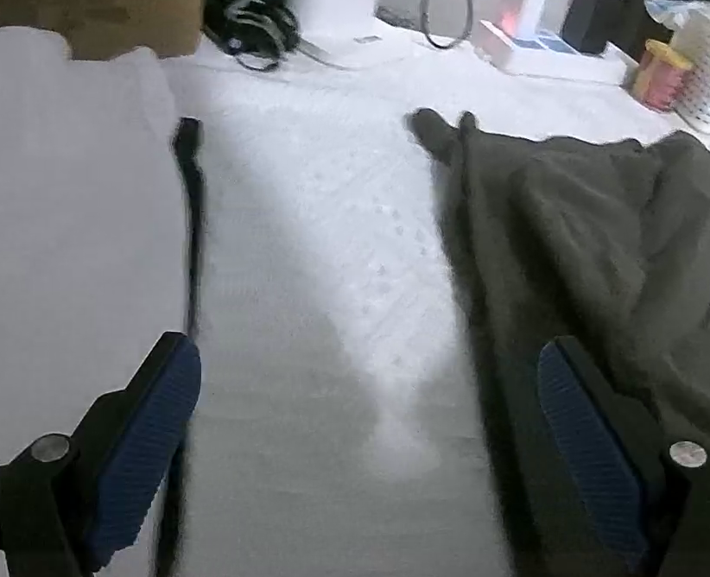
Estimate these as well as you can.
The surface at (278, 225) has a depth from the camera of two hundred sixty-five millimetres.
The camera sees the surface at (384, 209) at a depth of two hundred eighty-nine millimetres.
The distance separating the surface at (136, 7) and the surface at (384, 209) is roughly two hundred nineteen millimetres.
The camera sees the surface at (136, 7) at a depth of three hundred one millimetres.
